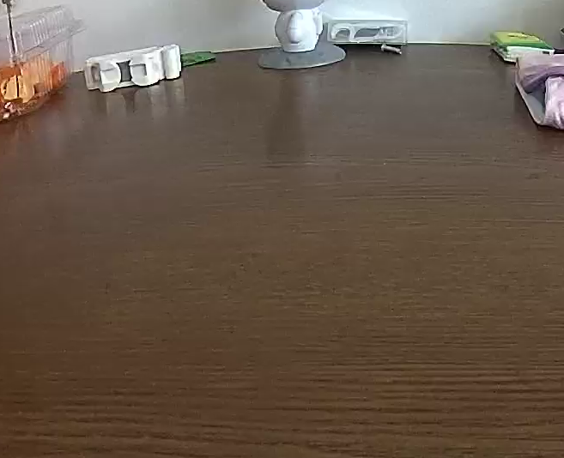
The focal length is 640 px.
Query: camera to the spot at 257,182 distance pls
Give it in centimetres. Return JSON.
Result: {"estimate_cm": 37.9}
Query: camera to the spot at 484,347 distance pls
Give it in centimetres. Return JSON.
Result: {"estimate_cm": 22.8}
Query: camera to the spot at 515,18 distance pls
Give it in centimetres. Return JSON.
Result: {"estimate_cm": 63.9}
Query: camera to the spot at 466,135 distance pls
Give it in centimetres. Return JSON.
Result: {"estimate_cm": 41.5}
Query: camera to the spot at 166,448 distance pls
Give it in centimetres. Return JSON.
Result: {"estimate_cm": 20.5}
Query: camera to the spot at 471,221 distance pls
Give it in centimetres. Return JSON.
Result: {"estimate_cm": 31.3}
